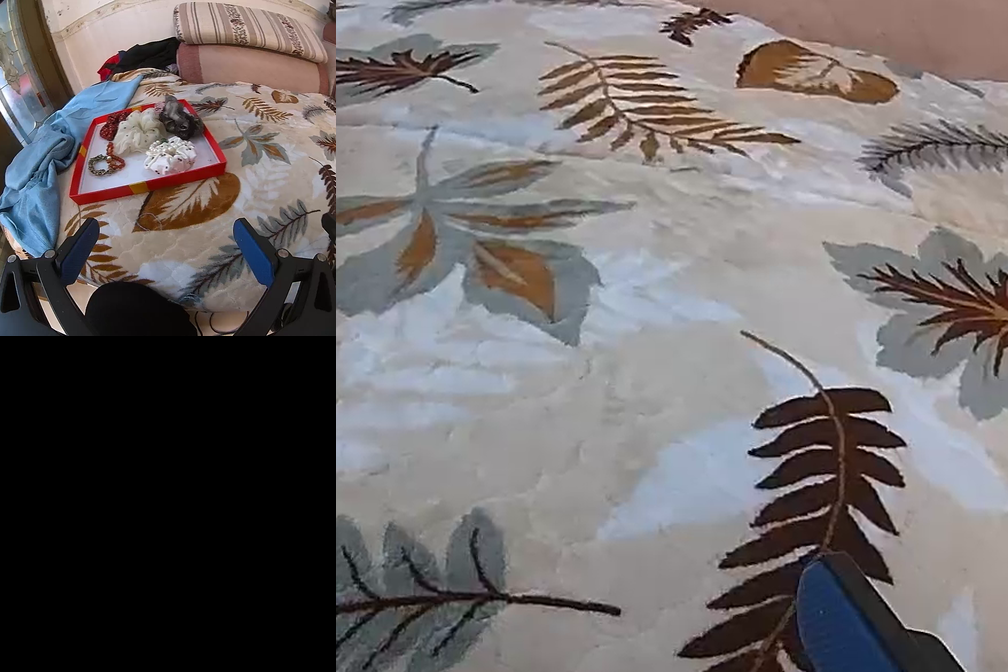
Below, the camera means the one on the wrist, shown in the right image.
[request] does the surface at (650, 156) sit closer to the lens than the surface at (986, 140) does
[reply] yes
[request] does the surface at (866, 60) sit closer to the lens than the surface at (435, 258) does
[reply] no
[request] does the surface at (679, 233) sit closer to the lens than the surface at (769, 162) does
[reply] yes
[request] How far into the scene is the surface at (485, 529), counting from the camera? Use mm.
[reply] 198 millimetres
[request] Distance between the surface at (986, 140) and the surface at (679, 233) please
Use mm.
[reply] 326 millimetres
